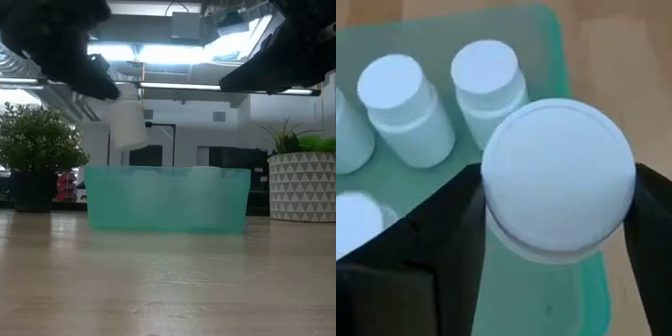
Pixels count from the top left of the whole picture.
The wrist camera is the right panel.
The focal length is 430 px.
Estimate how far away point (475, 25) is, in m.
0.26
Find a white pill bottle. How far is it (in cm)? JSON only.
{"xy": [556, 184], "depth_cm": 9.6}
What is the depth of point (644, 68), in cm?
29.7
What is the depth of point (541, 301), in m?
0.23
